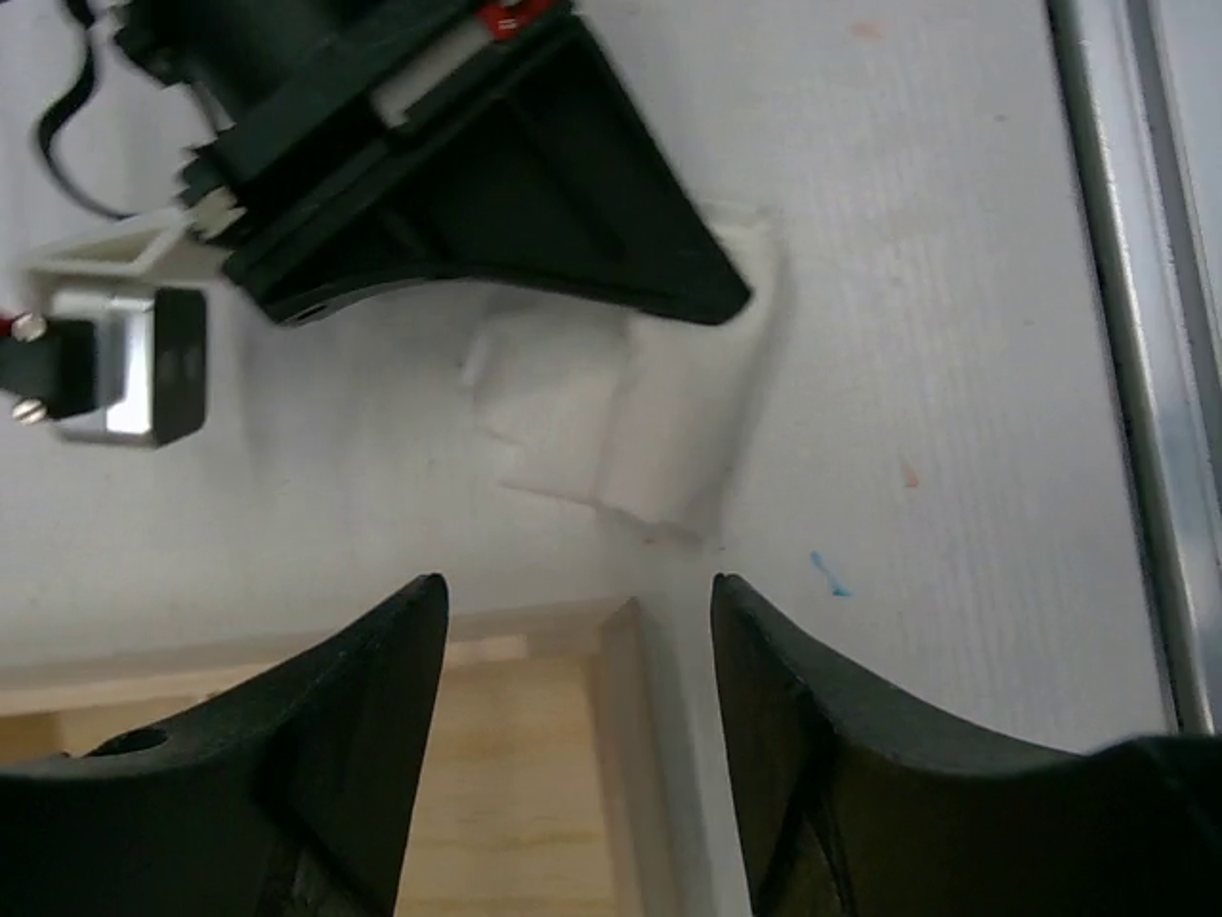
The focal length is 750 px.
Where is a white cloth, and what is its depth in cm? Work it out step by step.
Location: (617, 402)
Opposite edges: (491, 311), (753, 382)
Apparent span = √((753 - 491)² + (382 - 311)²) = 271 px
True span ≈ 8.6 cm
Distance = focal length × true span / apparent span = 750 × 8.6 / 271 = 23.8 cm
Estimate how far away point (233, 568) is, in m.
0.256
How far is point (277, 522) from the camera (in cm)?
25.2
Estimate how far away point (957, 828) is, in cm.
4.8
